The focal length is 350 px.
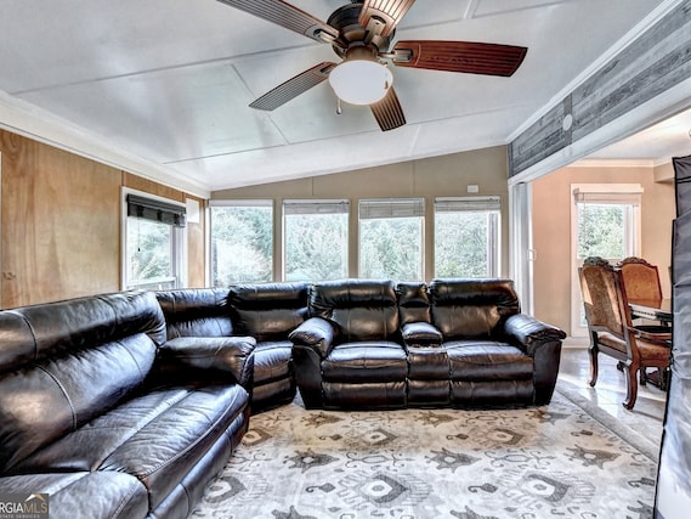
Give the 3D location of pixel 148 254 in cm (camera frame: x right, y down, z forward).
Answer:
(-209, -5, 379)

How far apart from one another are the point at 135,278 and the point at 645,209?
620cm

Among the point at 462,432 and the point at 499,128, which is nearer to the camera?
the point at 462,432

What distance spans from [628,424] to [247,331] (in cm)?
319

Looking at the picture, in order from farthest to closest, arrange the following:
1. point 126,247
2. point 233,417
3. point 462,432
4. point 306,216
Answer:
point 306,216, point 126,247, point 462,432, point 233,417

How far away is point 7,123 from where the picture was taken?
2.24m

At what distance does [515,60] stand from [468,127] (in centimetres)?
222

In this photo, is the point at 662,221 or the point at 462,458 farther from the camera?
the point at 662,221

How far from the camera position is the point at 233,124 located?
115 inches

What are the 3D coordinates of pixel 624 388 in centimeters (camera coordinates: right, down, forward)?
(256, 118, 304)

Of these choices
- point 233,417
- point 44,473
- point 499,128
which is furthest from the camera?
point 499,128

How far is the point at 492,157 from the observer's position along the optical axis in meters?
4.52

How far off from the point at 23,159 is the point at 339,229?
3.11 m

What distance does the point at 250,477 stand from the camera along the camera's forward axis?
1938 millimetres

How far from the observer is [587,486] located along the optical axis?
5.75 feet

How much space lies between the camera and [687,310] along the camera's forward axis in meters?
1.35

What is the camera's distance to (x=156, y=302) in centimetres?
259

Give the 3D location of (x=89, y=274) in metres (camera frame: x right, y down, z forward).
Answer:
(-2.06, 0.12, 2.88)

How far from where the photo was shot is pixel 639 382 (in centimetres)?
323

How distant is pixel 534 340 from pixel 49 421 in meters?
2.98

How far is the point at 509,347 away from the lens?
284cm

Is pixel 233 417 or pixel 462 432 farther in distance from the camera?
pixel 462 432

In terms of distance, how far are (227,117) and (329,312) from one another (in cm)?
193
